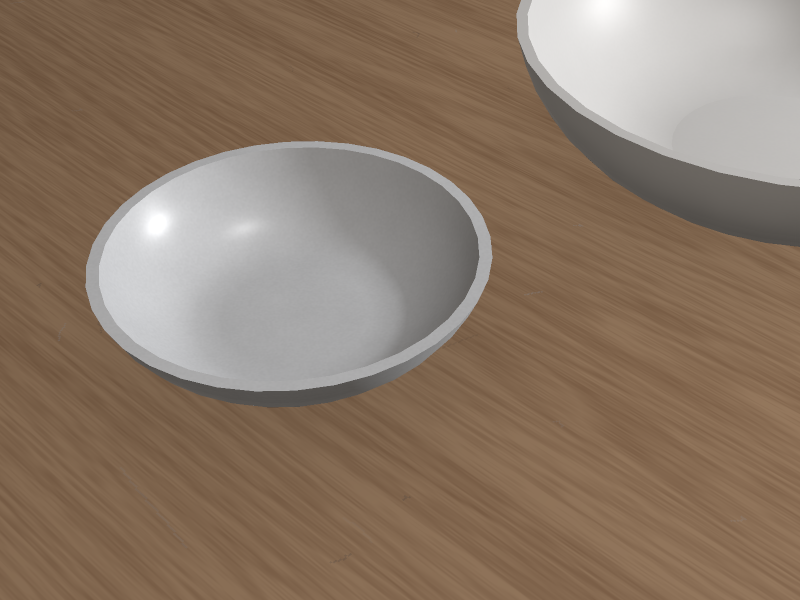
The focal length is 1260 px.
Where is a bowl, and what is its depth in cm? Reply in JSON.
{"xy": [289, 272], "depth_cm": 31.9}
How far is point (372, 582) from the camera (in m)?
0.25
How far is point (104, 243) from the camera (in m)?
0.30
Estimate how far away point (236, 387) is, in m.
0.26
